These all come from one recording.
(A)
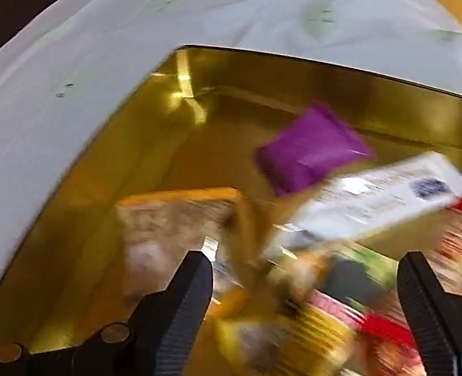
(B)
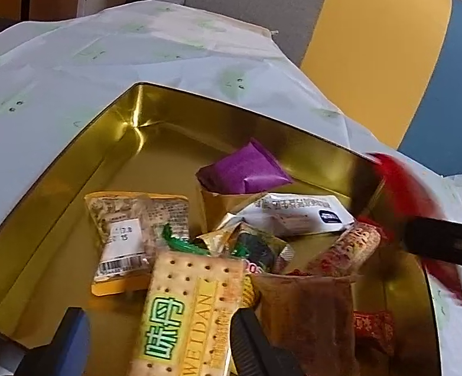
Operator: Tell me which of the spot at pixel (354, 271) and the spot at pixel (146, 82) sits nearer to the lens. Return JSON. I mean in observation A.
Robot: {"value": "spot at pixel (354, 271)"}
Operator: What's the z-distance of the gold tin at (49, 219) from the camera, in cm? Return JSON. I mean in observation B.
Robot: {"value_cm": 22.6}
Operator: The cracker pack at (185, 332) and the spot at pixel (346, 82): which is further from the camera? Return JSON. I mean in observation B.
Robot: {"value": "spot at pixel (346, 82)"}
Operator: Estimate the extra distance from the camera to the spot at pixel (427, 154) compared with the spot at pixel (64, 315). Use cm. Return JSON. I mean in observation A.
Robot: {"value_cm": 5.6}
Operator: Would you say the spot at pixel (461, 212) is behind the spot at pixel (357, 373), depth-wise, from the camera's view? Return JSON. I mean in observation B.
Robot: {"value": true}
